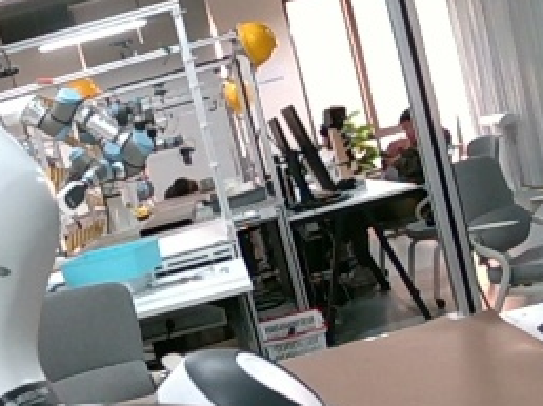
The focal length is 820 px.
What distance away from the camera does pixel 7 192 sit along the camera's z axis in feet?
1.679

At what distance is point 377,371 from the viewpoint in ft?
4.163

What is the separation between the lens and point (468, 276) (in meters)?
1.480

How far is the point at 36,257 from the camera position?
521mm
